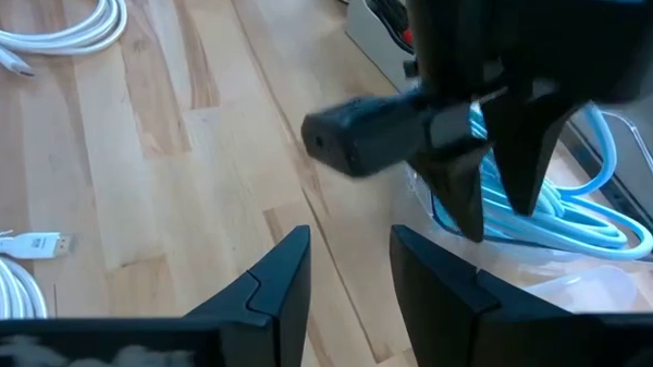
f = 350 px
- camera to point (556, 163) distance pls
Answer in centimeters.
- It's roughly 44.3 cm from the lens.
- camera to point (211, 167) distance pls
Answer in centimeters.
- It's roughly 33.5 cm from the lens.
- camera to point (418, 107) distance pls
Answer in centimeters.
- It's roughly 13.7 cm from the lens.
- camera to point (531, 139) distance pls
Answer in centimeters.
- It's roughly 18.8 cm from the lens.
